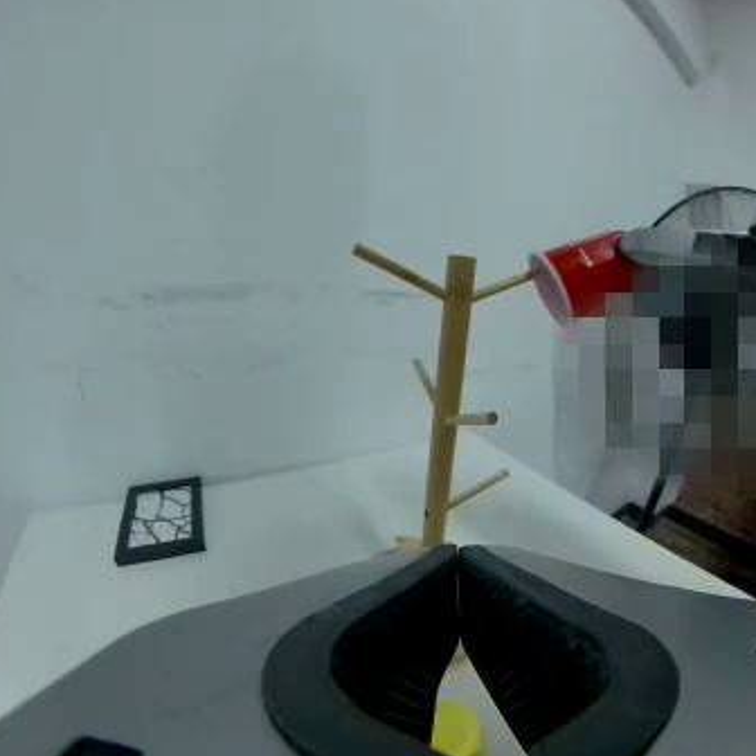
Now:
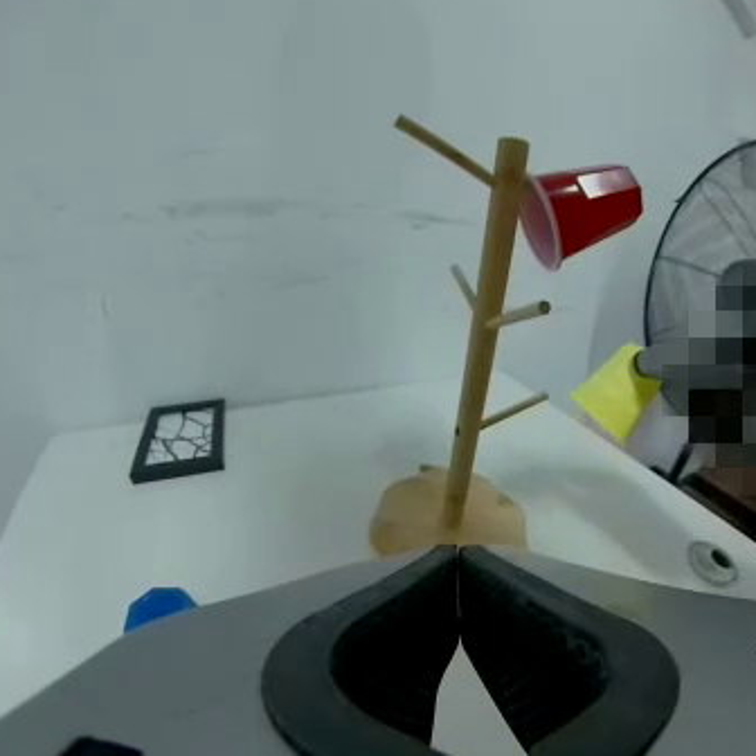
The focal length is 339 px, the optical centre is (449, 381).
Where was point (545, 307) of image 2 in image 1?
[494, 417]
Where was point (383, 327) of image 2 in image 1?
[352, 400]
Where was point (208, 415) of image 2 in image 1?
[185, 493]
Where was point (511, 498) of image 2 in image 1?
hidden
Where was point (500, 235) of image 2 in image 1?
[453, 344]
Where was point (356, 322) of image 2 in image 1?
[326, 398]
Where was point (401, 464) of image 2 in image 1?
[376, 541]
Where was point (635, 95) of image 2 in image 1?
[583, 159]
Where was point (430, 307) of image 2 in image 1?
[397, 378]
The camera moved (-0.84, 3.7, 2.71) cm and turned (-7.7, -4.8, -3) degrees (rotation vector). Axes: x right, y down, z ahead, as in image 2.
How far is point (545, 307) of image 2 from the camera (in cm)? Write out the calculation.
Same point in image 1: (494, 417)
Lens distortion: small
With the camera's turn undone = (494, 417) rotated by (7.7, 4.8, 3) degrees = (522, 375)
Parallax in y = 375 - 307 = 68 px
Pixels from centre = 375 - 381 = -6 px
Depth = (focal length * move down - pixels from centre * move ahead) / parallax = (339 * 3.7 - (-6) * 2.71) / 68 = (1254.3 - (-16.26)) / 68 = 1270.56 / 68 = 18.7 cm
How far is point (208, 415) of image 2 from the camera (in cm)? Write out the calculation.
Same point in image 1: (185, 493)
Lens distortion: too large to triangulate
Depth by eye ≈ 42.5 cm
